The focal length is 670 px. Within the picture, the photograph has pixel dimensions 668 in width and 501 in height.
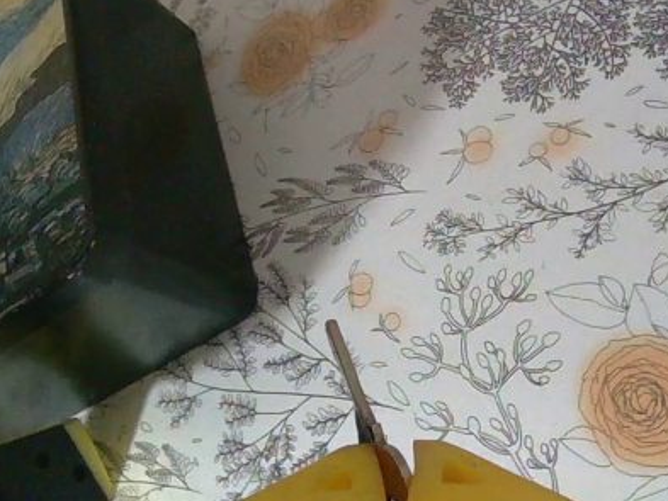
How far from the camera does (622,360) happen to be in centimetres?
19.6

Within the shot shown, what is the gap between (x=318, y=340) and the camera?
0.839ft

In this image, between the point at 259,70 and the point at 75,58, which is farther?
the point at 259,70

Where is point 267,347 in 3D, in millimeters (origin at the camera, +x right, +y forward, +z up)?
(-26, 268, -38)

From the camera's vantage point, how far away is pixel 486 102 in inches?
9.72

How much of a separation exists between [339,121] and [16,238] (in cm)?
13.1

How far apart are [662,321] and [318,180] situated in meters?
0.144

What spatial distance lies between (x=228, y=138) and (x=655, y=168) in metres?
0.189

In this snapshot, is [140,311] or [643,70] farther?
[140,311]

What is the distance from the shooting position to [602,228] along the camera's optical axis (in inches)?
8.29

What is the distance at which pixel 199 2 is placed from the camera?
0.356 meters

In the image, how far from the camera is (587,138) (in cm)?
22.2

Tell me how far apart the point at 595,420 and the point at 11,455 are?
188mm

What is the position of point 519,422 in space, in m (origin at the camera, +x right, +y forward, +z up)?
(0.059, 0.208, -0.054)

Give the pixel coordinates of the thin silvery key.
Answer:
(354, 382)

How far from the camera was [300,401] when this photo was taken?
253 mm

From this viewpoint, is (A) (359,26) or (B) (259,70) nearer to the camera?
(A) (359,26)

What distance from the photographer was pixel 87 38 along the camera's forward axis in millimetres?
253
